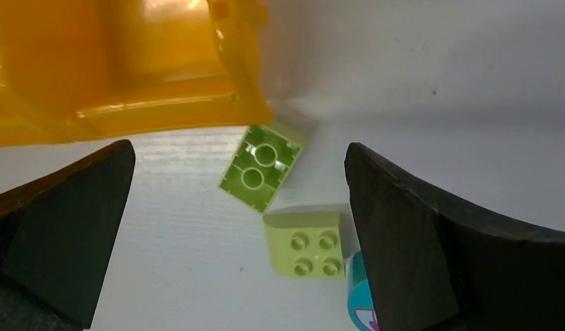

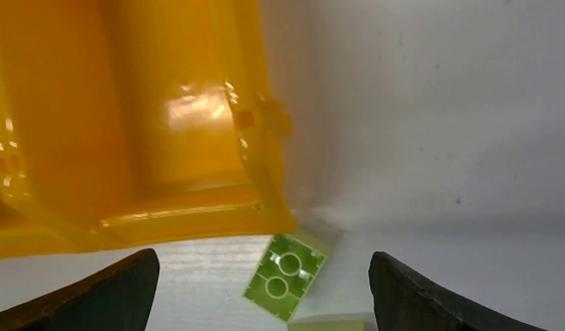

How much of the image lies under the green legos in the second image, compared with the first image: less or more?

Less

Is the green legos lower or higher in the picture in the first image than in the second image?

Higher

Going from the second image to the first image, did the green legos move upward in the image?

Yes

